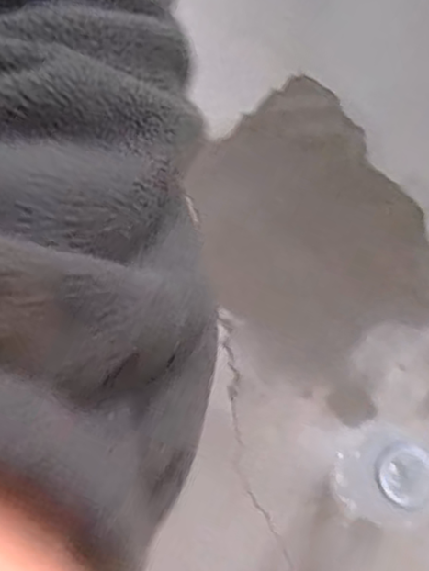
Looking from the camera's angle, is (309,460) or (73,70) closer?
(73,70)

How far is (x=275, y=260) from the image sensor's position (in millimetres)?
710

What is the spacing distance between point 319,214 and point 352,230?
0.125 ft

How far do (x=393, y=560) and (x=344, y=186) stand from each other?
1.203 ft

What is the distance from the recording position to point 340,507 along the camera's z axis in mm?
648

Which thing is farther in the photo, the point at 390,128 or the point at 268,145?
the point at 390,128

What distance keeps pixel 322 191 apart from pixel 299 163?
3.9 cm

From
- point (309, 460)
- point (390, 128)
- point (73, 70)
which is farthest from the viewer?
point (390, 128)

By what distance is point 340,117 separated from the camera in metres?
0.76

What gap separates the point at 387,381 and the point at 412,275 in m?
0.11

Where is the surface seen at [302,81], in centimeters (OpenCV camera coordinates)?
(9.6, -22.2, 76.2)

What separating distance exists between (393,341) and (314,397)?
0.313 feet

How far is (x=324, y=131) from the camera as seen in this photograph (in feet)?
2.48

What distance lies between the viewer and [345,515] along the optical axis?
64.4cm

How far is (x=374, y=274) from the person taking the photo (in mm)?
704

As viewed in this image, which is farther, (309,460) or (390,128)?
(390,128)

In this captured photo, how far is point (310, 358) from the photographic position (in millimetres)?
694

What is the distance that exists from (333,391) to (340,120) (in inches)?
11.58

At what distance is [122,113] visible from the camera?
0.18 metres

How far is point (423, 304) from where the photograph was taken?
0.70m

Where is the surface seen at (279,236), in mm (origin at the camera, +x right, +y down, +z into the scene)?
(67, -50, 716)

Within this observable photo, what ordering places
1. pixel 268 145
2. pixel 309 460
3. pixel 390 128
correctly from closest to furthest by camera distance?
pixel 309 460
pixel 268 145
pixel 390 128

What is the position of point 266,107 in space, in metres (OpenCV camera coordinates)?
(0.058, -0.193, 0.766)
